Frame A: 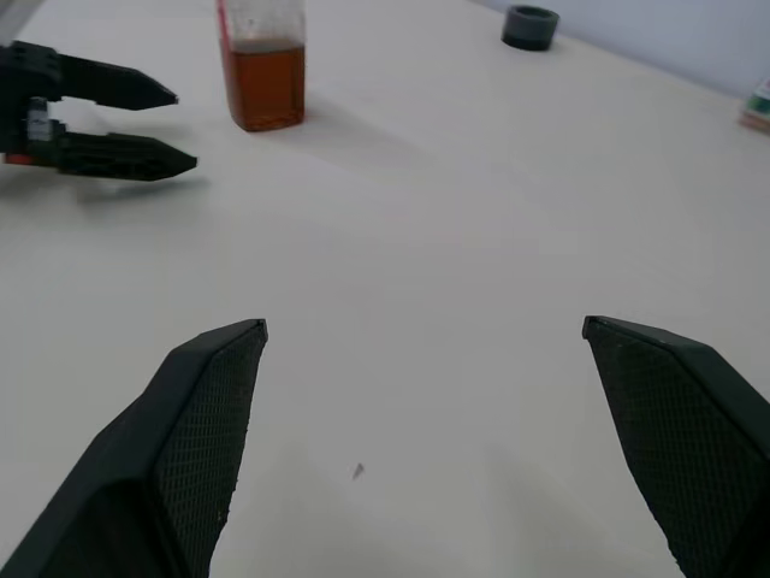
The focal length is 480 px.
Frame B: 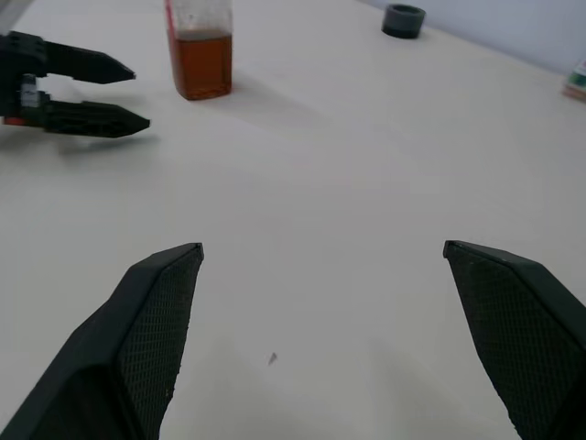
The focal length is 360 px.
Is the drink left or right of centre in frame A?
left
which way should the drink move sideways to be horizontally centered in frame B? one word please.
right
